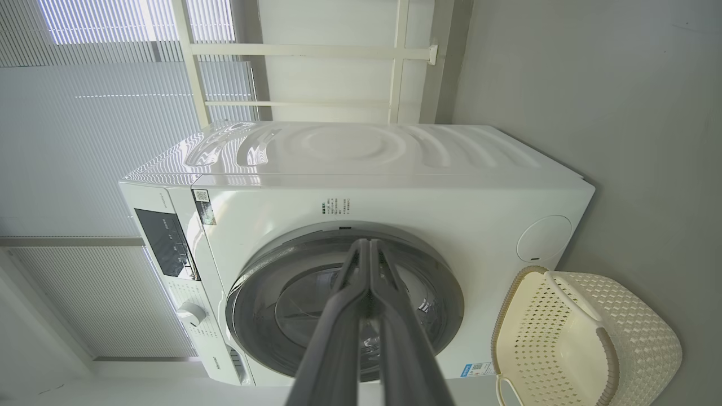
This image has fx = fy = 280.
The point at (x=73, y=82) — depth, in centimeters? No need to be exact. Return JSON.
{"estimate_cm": 105}
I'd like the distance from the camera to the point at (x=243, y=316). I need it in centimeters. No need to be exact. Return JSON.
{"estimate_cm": 49}
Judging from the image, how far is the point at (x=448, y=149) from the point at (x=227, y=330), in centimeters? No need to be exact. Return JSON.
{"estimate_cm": 61}
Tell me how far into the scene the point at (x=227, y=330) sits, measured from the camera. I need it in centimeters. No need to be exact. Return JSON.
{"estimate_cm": 58}
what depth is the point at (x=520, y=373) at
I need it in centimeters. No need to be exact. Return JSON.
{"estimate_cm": 53}
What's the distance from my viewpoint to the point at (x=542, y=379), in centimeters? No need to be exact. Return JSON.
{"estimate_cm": 51}
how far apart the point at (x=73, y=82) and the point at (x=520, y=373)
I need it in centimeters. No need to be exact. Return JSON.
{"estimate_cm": 178}
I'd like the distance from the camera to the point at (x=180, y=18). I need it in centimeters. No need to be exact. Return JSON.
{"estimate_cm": 88}
